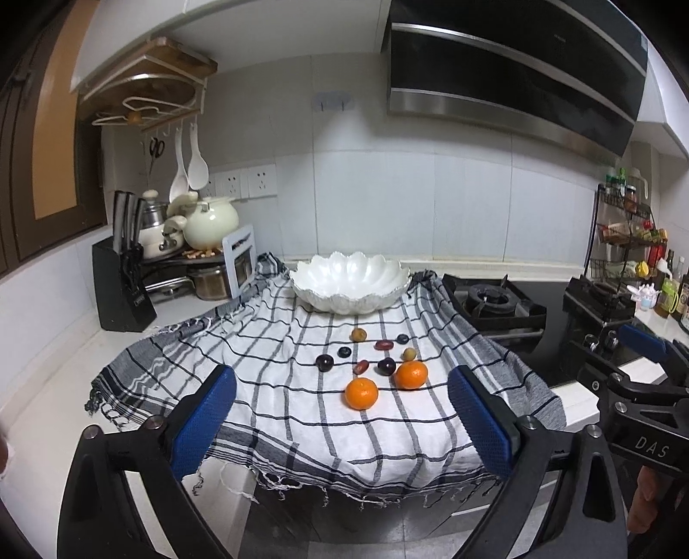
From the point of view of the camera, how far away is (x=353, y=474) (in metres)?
0.249

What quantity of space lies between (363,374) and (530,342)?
1.144ft

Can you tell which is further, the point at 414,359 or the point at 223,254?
the point at 223,254

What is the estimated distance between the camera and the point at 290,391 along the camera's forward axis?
0.363 m

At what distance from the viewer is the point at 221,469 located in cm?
23.5

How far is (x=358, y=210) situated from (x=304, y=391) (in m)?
0.518

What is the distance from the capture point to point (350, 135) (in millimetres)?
618

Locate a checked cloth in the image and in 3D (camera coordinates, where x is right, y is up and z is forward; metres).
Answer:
(275,336), at (-0.127, -0.086, 0.499)

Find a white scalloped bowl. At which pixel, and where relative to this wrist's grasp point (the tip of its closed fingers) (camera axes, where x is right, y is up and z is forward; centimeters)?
(350, 280), offset (2.5, 6.6, 57.8)

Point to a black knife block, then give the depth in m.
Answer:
(120, 288), 0.441 m

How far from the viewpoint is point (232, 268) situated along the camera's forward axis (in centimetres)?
59.0

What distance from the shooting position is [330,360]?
40.7 cm

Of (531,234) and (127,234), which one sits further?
(531,234)

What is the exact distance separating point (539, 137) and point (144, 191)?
1.237 metres

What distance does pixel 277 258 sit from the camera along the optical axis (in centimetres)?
76.5

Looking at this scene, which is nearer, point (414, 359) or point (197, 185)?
point (414, 359)

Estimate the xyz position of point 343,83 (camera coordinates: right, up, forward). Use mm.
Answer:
(7, 563, 550)

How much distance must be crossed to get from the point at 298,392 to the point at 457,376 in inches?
11.97

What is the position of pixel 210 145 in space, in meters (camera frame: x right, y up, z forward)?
(-0.388, 0.436, 0.631)

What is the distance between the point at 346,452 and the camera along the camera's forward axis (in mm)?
268
